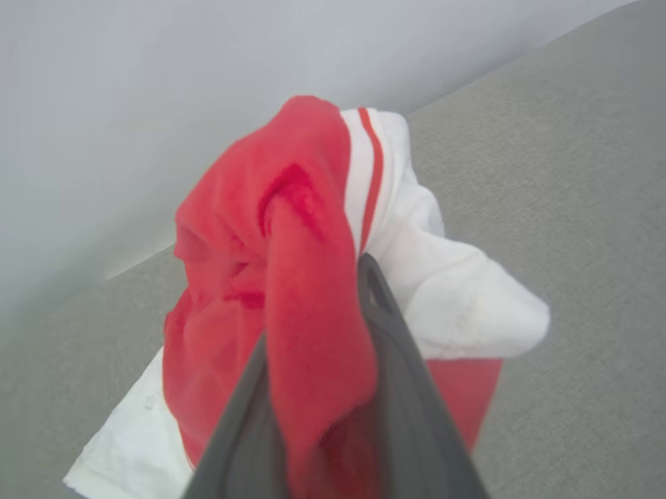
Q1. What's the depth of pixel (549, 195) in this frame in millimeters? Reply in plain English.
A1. 306mm or so.

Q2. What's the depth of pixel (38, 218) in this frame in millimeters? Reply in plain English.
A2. 422mm or so.

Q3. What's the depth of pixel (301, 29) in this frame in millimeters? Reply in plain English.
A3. 396mm or so.

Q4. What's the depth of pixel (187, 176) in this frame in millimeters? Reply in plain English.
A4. 483mm or so.

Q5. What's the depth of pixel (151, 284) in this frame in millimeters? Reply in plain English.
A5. 325mm or so.

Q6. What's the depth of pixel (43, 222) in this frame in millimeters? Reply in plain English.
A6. 429mm or so.

